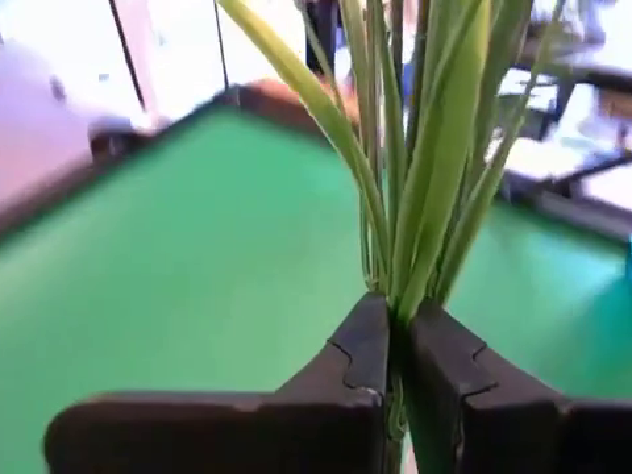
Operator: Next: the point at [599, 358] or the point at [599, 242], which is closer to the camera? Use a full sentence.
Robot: Depth-wise, of the point at [599, 358] and the point at [599, 242], the nearer is the point at [599, 358].
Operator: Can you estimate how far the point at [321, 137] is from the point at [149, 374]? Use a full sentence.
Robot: A straight line from the point at [149, 374] to the point at [321, 137] would be 446 millimetres long.
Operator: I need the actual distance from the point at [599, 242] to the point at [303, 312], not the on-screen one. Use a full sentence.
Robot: The direct distance between the point at [599, 242] and the point at [303, 312] works out to 404 millimetres.
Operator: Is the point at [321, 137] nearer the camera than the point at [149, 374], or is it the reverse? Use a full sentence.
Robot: Between the point at [321, 137] and the point at [149, 374], the one closer to the camera is the point at [149, 374].
